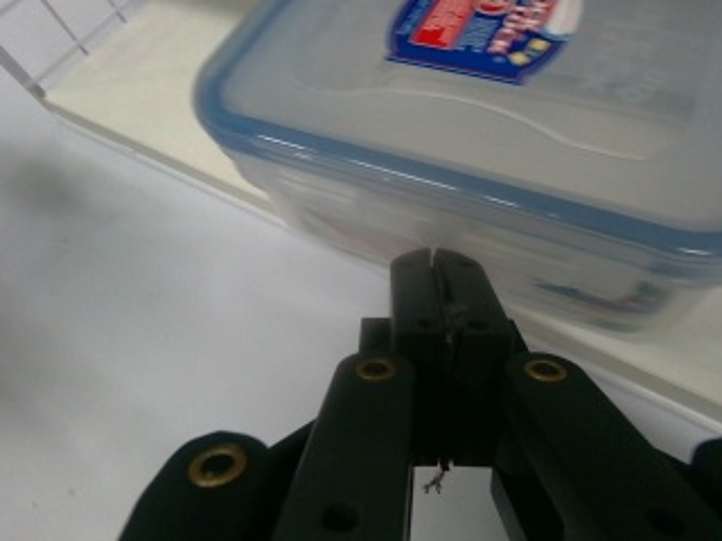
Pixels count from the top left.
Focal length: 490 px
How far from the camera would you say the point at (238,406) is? 145mm
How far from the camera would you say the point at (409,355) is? 77mm
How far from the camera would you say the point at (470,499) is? 117mm
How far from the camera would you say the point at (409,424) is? 61mm
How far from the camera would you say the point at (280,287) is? 162mm
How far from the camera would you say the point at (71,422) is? 153mm
